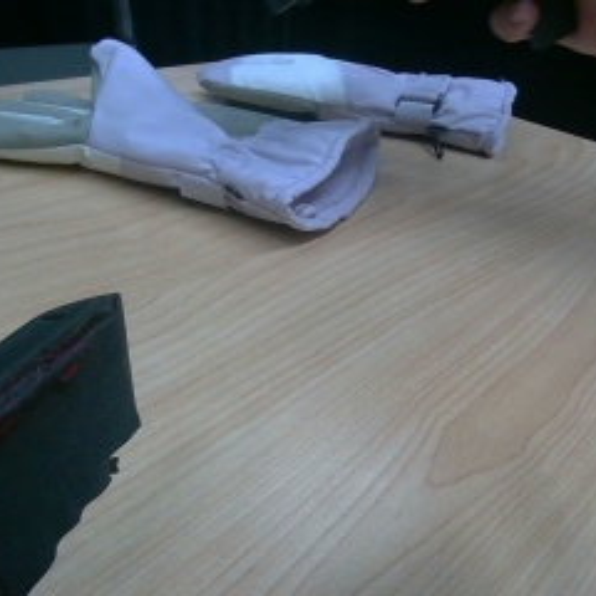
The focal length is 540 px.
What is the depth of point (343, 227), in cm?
28.3
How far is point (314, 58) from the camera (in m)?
0.428
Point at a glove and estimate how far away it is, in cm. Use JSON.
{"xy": [448, 108], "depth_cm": 39.1}
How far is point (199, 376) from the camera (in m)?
0.184
